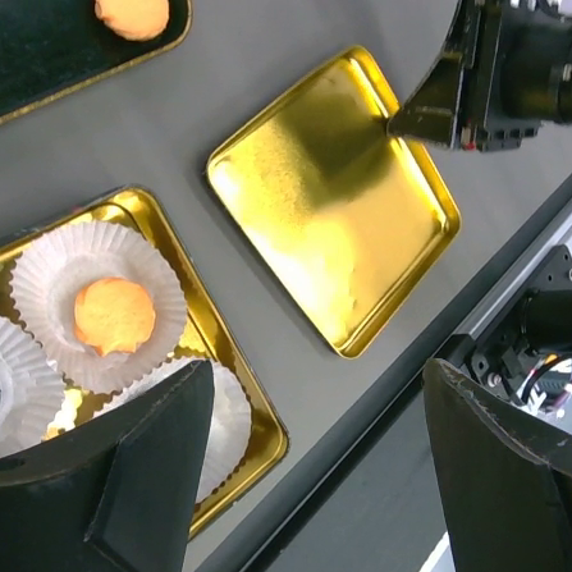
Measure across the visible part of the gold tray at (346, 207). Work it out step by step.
Real size ~ 18.0 cm
Opposite edges: (275, 101), (412, 286)
Size in the image = sqrt((412 - 275)**2 + (286 - 101)**2) = 230 px
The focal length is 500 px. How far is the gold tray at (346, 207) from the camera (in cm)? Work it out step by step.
Depth = focal length * real size / size in the image = 500 * 18.0 / 230 = 39.1 cm
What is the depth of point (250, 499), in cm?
33.4
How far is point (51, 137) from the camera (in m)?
0.27
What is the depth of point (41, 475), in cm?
6.6
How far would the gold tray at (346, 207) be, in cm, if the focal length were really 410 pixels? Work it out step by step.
Depth = focal length * real size / size in the image = 410 * 18.0 / 230 = 32.1 cm
